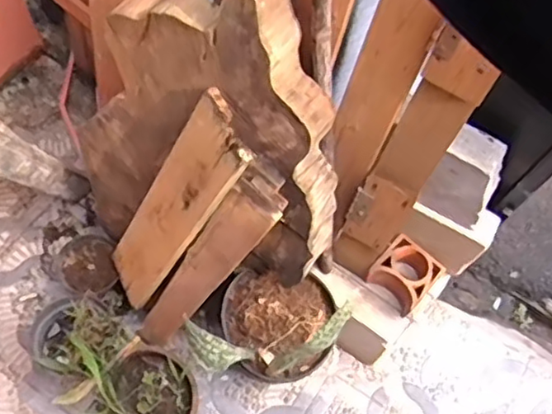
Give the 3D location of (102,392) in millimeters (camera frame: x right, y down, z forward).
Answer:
(-352, 377, 1322)

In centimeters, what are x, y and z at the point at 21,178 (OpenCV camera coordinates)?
(-52.5, -5.9, 135.0)

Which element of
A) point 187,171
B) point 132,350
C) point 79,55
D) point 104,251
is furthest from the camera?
point 79,55

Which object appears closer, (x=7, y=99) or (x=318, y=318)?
(x=318, y=318)

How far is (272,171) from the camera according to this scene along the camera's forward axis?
1.056 meters

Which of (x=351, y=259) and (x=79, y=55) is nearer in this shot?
(x=351, y=259)

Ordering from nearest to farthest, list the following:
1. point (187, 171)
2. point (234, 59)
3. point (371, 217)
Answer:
1. point (234, 59)
2. point (187, 171)
3. point (371, 217)

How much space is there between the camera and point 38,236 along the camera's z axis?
5.170ft

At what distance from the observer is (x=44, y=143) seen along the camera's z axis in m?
1.670

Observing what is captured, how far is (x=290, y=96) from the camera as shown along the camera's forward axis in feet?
3.175

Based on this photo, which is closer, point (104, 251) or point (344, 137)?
point (344, 137)

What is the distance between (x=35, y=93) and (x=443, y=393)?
1299 mm

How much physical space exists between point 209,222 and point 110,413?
0.490 meters

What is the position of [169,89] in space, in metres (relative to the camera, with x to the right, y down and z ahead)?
(-0.178, -0.197, 1.088)

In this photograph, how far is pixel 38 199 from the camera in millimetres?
1616

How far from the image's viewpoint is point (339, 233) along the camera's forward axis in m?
1.337

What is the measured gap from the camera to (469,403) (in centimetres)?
150.4

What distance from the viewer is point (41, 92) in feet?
5.739

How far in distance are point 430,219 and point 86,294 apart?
74.9 centimetres

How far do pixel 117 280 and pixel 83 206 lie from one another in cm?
26.4

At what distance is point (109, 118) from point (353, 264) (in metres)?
0.585

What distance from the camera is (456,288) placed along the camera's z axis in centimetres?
165.2
